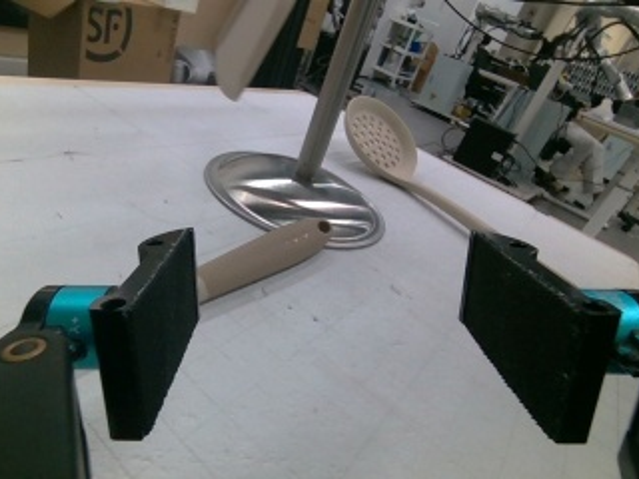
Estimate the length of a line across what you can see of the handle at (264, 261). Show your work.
Physical span ≈ 2.1 cm
Edge pixels: (255, 239), (270, 274)
Span in pixels = √((270 − 255)² + (274 − 239)²) = 38 px
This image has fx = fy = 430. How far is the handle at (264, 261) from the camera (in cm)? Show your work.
Distance from the camera = focal length × physical span / span in pixels = 430 × 2.1 / 38 = 23.8 cm
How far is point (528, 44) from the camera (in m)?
3.53
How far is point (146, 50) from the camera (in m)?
1.72
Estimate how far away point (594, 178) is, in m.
3.09
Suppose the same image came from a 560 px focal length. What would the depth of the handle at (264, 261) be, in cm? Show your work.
Distance from the camera = focal length × physical span / span in pixels = 560 × 2.1 / 38 = 30.9 cm
